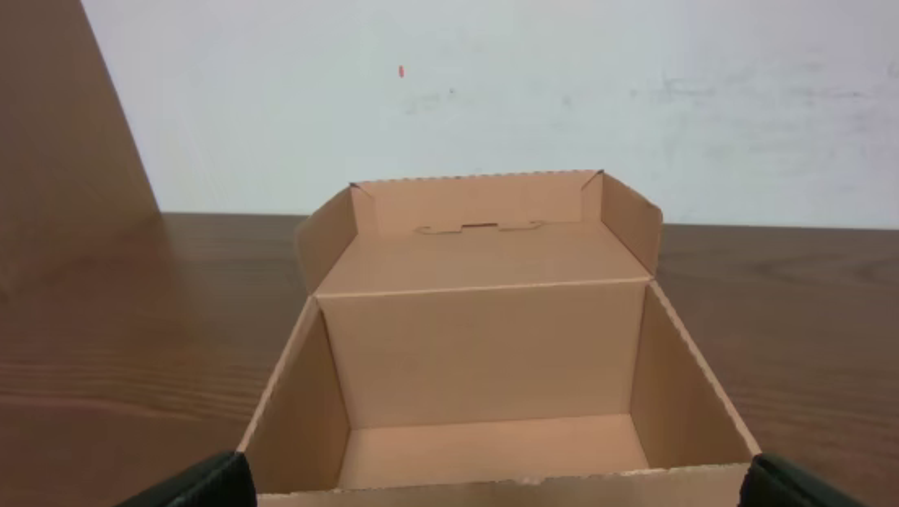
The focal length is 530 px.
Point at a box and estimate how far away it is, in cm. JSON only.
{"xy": [497, 440], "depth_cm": 32.9}
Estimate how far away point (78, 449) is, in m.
0.338
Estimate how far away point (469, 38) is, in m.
0.534
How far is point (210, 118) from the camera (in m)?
0.621
